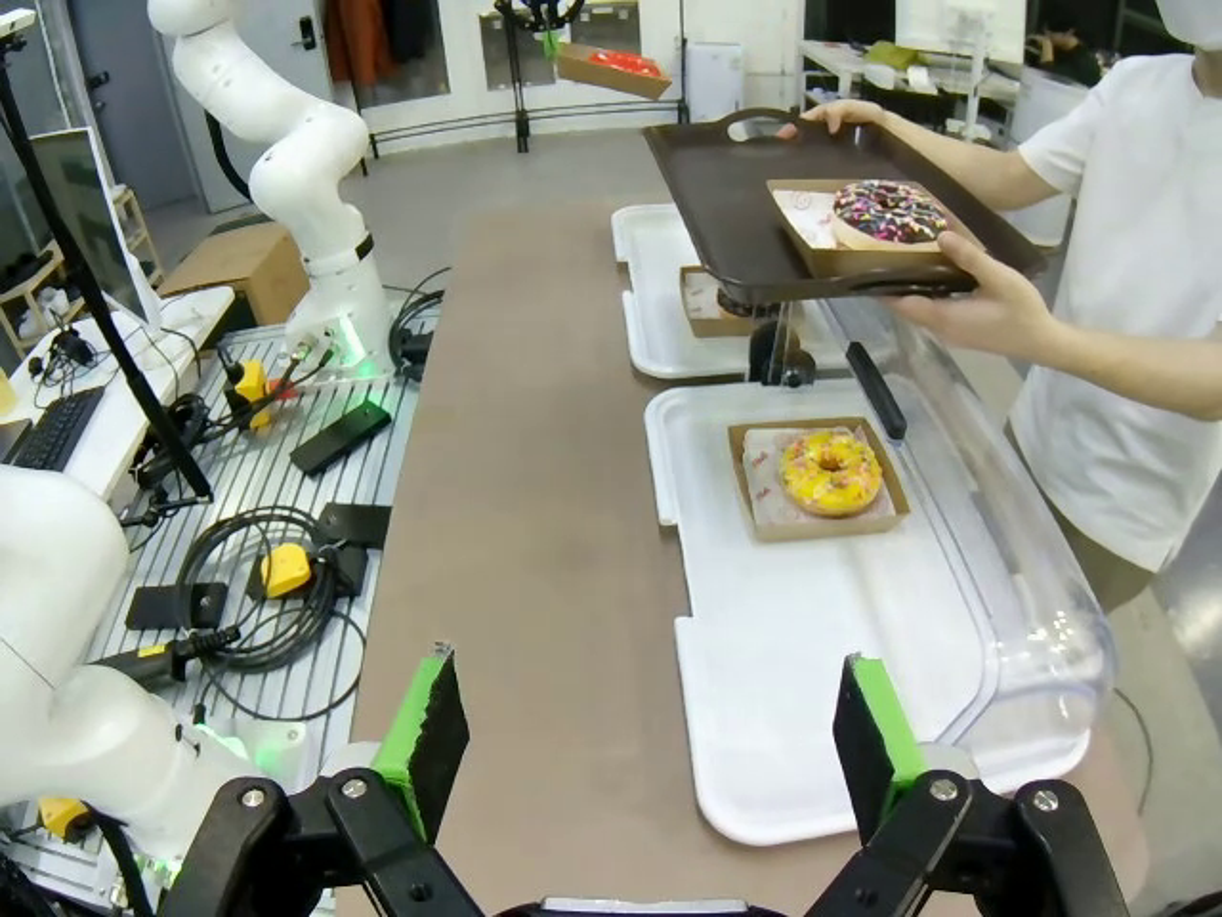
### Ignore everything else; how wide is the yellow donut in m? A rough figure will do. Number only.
0.09

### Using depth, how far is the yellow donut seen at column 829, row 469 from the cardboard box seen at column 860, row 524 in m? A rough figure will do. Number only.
0.06

